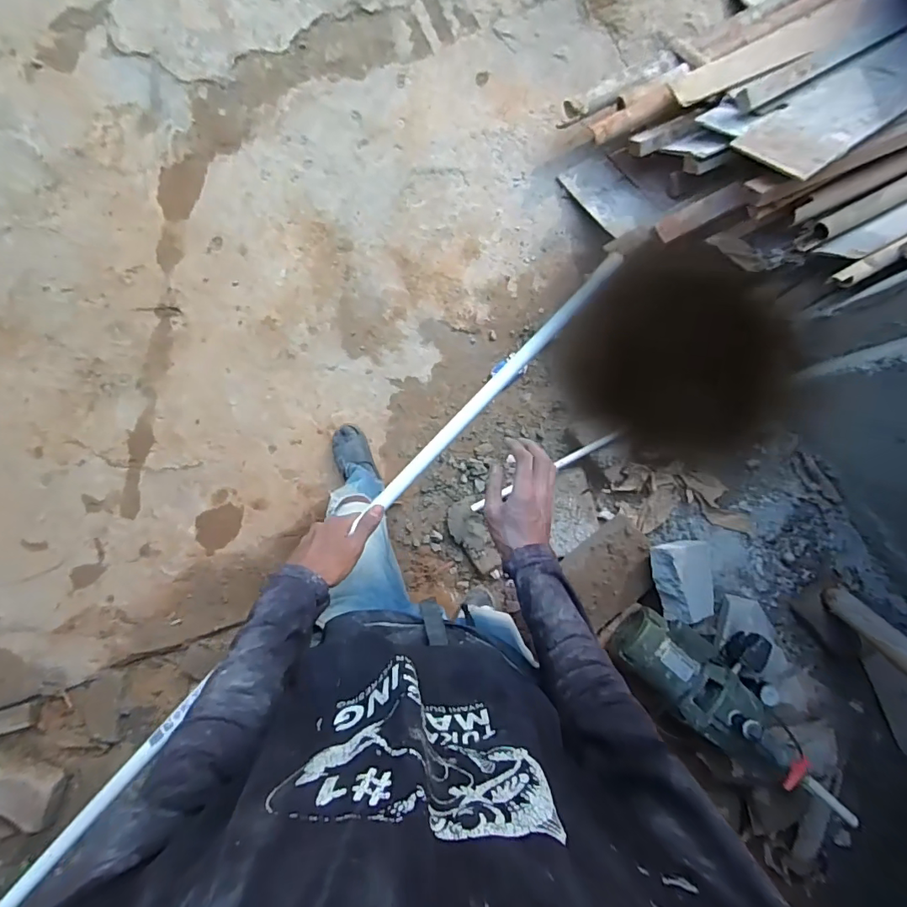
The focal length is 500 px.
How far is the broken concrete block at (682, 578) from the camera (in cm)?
135.7
